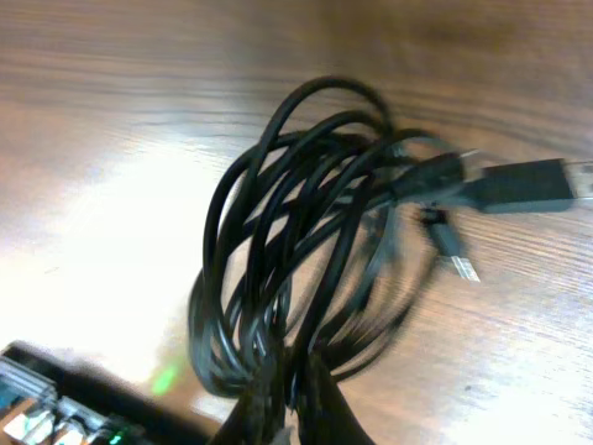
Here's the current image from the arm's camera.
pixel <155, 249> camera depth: 260 millimeters
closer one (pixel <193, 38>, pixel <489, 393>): pixel <193, 38>
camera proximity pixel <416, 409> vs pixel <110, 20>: pixel <110, 20>
